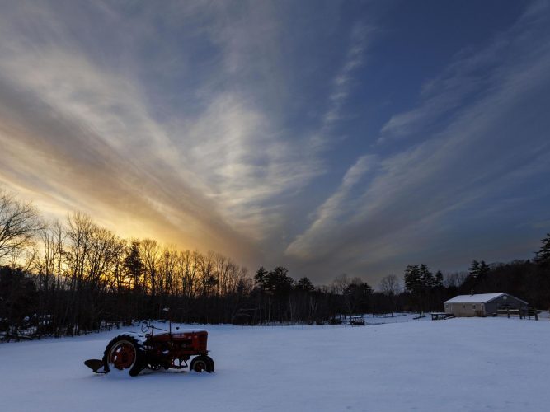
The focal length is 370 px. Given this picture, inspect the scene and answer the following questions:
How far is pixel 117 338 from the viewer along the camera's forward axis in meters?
10.6

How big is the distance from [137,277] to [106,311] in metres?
17.4

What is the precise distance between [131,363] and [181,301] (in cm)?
6441

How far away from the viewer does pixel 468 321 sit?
34574mm

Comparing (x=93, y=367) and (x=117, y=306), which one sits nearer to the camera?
(x=93, y=367)

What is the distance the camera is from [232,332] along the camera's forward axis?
39.9 m

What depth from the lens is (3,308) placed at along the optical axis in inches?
1330

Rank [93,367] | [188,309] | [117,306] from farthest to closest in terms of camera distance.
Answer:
[188,309], [117,306], [93,367]

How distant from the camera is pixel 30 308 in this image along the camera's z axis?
3692 cm

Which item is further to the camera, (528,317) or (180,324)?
(180,324)

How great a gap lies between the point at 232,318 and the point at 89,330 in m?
33.8

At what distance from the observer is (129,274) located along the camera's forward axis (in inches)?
2570

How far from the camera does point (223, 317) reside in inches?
2997

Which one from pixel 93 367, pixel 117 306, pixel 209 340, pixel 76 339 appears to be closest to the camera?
pixel 93 367

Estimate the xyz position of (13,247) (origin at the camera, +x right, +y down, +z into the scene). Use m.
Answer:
(-20.30, 3.25, 27.95)

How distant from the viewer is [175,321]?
212 feet

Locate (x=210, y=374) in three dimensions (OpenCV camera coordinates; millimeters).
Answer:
(-1965, 5130, 11048)

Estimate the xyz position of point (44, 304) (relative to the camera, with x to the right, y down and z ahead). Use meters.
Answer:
(-24.95, 10.70, 39.08)

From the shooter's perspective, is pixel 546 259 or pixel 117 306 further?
pixel 546 259

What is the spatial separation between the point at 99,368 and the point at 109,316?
48106mm

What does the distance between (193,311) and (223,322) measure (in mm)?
6353

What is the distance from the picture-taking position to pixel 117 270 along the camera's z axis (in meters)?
58.8

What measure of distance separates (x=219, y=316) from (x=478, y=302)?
47.1 m
